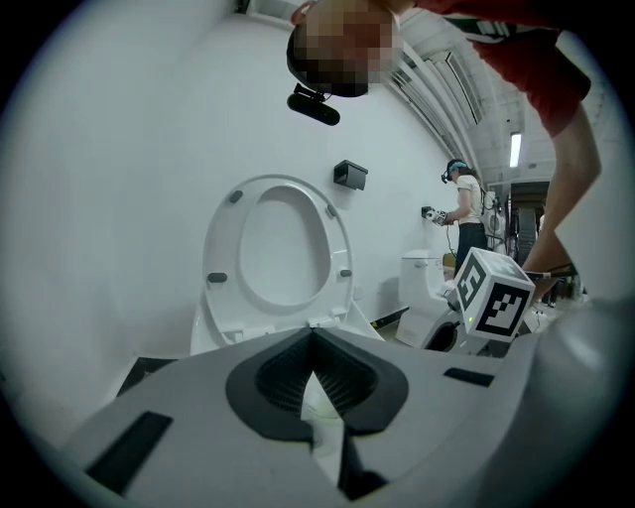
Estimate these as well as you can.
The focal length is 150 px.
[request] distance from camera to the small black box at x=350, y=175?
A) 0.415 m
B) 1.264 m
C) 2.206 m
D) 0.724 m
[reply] D
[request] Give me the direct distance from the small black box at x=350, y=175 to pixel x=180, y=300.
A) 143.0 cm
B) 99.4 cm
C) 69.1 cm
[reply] B
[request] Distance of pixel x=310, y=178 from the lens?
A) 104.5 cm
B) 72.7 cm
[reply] B
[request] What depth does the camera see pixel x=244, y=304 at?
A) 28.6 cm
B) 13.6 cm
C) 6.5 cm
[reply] A
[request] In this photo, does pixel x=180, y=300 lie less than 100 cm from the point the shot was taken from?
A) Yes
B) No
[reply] A
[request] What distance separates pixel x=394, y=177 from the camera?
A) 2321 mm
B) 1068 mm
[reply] B
